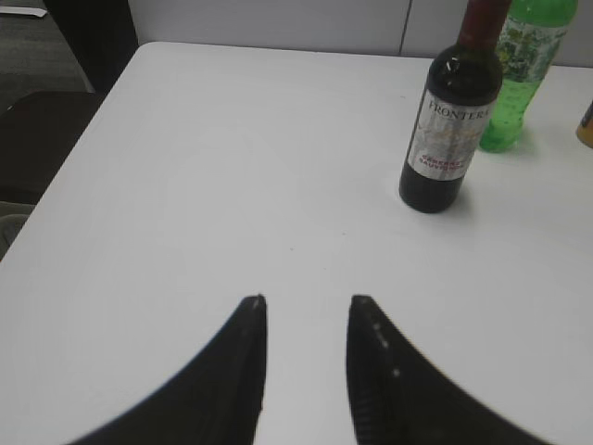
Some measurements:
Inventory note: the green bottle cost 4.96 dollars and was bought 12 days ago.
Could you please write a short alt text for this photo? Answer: A robot gripper faces a white tabletop with bottles standing near its far edge.
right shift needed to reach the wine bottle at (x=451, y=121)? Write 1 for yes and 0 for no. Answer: 1
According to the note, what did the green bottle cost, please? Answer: The green bottle cost 4.96 dollars.
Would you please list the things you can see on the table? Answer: A dark Frontera wine bottle, a green bottle, and a partly visible brownish-orange object
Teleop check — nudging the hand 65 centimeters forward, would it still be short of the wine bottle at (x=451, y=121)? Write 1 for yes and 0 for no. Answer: 0
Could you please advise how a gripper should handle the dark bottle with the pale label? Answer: Grip it firmly but gently around the body, keep it upright, and move it slowly so it doesn't tip or slip.
